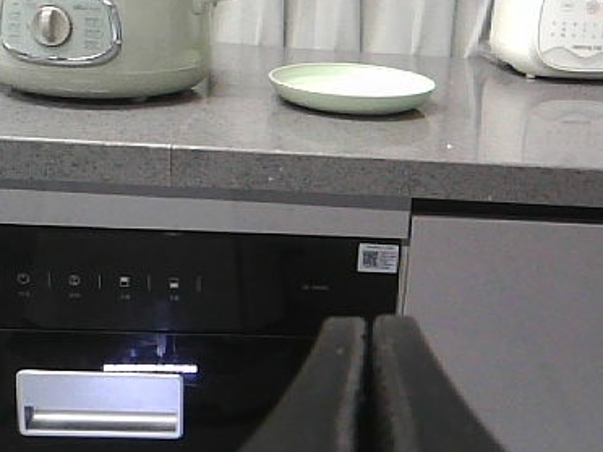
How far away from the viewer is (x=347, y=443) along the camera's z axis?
0.08m

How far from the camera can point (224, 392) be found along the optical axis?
0.85 meters

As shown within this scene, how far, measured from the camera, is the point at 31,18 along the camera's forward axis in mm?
842

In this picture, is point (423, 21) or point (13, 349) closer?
point (13, 349)

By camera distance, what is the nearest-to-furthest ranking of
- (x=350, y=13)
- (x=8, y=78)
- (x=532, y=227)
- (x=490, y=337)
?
(x=532, y=227) → (x=490, y=337) → (x=8, y=78) → (x=350, y=13)

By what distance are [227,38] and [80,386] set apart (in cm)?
69.6

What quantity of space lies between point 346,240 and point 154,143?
0.20m

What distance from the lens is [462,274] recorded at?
31.18 inches

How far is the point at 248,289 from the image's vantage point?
0.81 meters

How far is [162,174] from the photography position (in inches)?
29.72

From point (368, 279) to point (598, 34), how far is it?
57.5 cm

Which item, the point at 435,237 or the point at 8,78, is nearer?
the point at 435,237

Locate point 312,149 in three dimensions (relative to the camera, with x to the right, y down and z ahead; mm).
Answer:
(10, -72, 757)

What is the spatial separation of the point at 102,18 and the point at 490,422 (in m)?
0.58

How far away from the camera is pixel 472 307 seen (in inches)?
31.70

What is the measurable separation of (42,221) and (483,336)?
0.45m

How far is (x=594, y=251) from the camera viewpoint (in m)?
0.78

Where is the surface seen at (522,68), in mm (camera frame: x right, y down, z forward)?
(331, -235, 1168)

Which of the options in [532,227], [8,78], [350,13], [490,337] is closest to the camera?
[532,227]

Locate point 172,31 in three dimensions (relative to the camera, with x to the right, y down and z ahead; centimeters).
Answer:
(-13.8, -21.0, 87.0)

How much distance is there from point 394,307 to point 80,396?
0.33m

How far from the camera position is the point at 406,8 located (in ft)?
4.32
